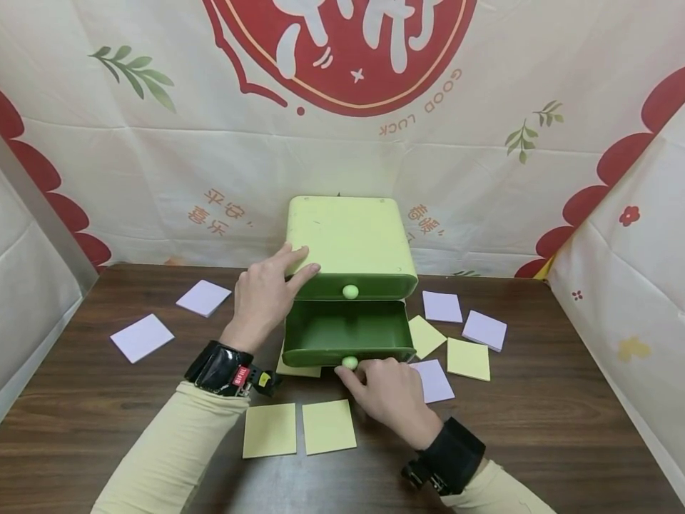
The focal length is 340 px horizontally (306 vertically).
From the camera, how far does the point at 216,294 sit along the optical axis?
0.684 meters

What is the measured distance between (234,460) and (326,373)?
0.628 ft

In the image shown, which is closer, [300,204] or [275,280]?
[275,280]

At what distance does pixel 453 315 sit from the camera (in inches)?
27.31

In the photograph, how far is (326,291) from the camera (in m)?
0.505

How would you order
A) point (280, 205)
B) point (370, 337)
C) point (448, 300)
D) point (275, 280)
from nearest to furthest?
point (275, 280) < point (370, 337) < point (280, 205) < point (448, 300)

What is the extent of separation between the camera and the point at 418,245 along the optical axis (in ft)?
2.384

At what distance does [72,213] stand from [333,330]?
53.8cm

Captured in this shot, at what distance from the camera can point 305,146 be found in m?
0.531

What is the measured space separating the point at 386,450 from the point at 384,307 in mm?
243

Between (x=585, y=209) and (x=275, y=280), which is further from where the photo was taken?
(x=585, y=209)

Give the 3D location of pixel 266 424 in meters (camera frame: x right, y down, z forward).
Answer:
(-0.116, 0.284, 0.519)

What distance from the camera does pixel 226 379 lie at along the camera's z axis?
0.366 m

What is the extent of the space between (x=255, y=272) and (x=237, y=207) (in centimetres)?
24.3

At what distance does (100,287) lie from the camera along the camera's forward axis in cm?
68.5

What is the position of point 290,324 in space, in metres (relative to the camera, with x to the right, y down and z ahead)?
(-0.087, 0.126, 0.572)

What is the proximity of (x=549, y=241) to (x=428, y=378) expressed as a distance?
422mm

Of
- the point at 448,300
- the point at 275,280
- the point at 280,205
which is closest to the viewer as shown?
the point at 275,280

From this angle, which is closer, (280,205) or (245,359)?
(245,359)

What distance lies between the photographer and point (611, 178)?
0.587 meters

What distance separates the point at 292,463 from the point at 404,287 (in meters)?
0.324

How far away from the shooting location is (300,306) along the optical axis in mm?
590

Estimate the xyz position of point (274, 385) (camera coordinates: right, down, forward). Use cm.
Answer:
(-8.3, 17.4, 41.2)
